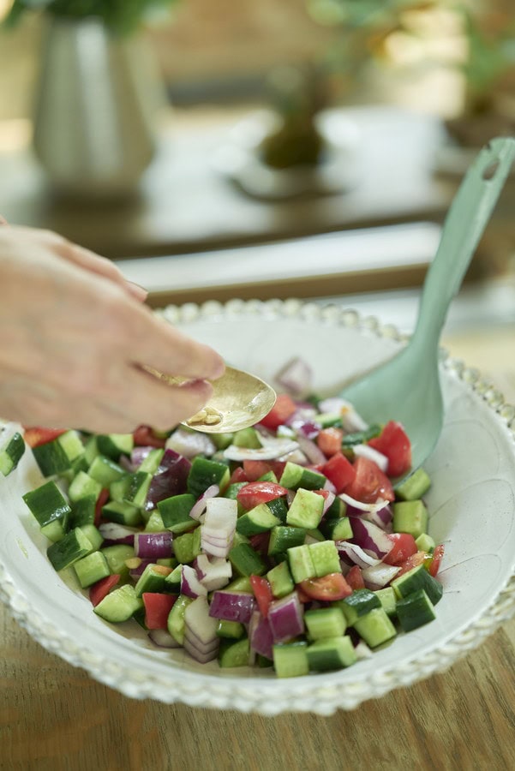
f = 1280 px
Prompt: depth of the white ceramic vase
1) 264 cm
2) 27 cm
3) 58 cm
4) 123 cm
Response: 4) 123 cm

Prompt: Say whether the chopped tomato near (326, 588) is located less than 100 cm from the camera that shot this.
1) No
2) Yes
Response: 2) Yes

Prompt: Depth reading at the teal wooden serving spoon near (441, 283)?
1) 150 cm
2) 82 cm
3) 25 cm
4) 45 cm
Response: 2) 82 cm

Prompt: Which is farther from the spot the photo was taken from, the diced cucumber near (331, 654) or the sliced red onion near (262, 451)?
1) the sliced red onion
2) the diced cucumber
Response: 1) the sliced red onion

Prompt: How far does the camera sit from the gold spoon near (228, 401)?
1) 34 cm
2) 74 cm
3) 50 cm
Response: 2) 74 cm

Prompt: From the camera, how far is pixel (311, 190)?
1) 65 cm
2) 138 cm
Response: 2) 138 cm

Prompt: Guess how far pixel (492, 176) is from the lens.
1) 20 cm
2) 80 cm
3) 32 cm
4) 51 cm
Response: 2) 80 cm

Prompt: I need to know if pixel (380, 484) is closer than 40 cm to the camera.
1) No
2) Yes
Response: 1) No

